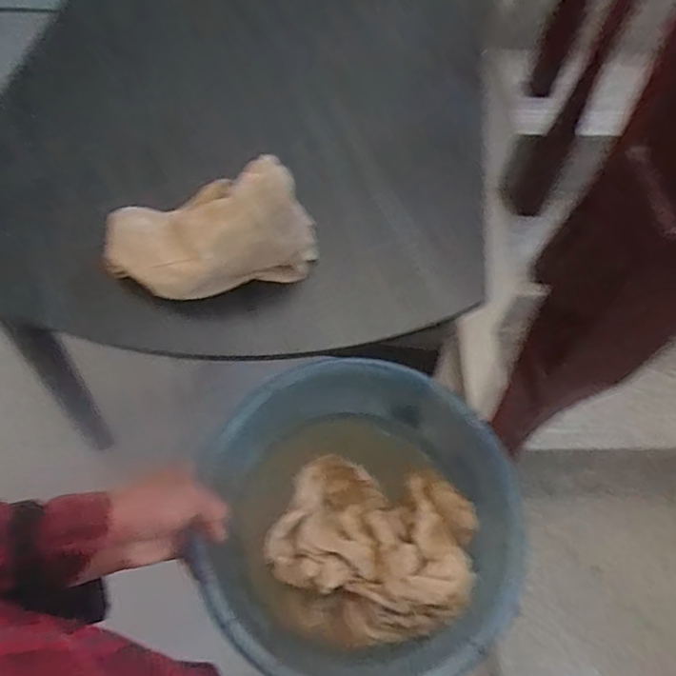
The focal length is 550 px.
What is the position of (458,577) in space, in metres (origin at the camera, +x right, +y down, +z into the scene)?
(0.104, 0.207, 0.478)

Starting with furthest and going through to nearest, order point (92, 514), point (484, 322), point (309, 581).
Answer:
1. point (484, 322)
2. point (309, 581)
3. point (92, 514)

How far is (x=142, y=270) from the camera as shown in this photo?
2.172 feet

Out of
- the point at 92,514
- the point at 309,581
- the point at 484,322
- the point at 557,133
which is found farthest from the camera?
the point at 484,322

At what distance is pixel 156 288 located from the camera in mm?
678

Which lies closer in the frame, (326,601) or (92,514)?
(92,514)

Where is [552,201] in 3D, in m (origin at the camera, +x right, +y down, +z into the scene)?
(0.458, -0.292, 1.180)

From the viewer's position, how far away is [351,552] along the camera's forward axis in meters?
0.49

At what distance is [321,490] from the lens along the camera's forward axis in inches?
21.61

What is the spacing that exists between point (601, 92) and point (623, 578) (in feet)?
3.44

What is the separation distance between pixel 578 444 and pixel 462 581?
75.5 cm

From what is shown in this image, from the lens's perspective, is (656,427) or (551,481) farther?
(551,481)

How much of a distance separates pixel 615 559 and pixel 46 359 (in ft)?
4.18

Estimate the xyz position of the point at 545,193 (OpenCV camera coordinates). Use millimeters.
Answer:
(438, -305, 1170)

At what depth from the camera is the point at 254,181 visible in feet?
2.08

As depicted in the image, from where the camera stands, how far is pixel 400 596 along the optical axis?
476 mm

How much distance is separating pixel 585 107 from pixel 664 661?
1.15m

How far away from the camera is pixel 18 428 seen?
0.95 metres

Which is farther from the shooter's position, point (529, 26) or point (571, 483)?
point (571, 483)

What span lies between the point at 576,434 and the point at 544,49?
0.80 m

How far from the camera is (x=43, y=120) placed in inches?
31.95

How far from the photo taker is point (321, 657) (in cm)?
49.3

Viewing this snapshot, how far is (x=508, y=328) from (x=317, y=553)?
84.8 cm
